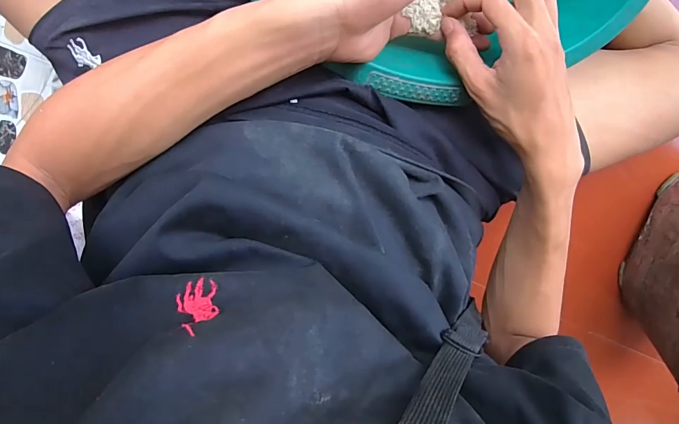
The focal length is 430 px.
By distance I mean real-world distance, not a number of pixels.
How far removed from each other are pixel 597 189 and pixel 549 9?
0.36 meters

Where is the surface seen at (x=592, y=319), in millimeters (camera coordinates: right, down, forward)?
(436, 181, 629)

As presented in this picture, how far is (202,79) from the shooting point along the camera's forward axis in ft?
0.78

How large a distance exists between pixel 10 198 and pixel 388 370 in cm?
23.8

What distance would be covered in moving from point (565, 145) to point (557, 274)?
127 mm

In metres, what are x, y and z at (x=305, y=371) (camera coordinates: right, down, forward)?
(-0.016, 0.075, 0.192)

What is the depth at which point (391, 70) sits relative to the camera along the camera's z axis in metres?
0.30

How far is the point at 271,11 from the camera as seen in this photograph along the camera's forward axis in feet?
0.73

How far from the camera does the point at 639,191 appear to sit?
0.52m

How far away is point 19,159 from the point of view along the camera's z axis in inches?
8.95

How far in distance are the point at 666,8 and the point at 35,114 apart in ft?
1.92

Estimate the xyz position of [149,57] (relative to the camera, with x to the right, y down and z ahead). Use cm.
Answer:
(-11.4, -9.4, 22.9)

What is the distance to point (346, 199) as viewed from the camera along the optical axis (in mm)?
254

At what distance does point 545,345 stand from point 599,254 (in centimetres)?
32.9

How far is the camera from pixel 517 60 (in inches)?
9.71

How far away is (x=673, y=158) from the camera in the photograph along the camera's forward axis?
0.51 meters

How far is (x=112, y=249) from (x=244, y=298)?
0.360 ft

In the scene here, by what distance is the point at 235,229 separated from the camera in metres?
0.25
